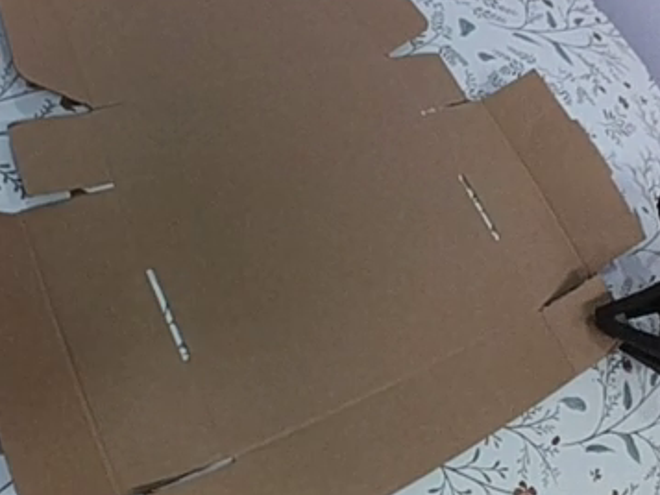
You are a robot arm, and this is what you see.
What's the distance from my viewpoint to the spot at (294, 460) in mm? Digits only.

341

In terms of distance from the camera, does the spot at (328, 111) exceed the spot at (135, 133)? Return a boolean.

True

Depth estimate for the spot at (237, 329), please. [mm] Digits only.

365

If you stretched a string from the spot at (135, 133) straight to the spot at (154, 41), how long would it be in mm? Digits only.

90

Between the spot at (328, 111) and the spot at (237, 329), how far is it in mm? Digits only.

192

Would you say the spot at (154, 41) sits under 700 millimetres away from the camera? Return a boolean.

True

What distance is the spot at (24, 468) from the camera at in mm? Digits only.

255

